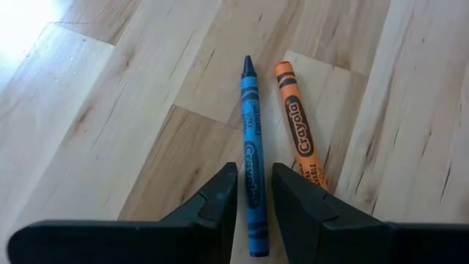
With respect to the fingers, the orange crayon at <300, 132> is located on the right.
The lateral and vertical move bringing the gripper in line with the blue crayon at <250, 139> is 4 millimeters left and 16 millimeters up.
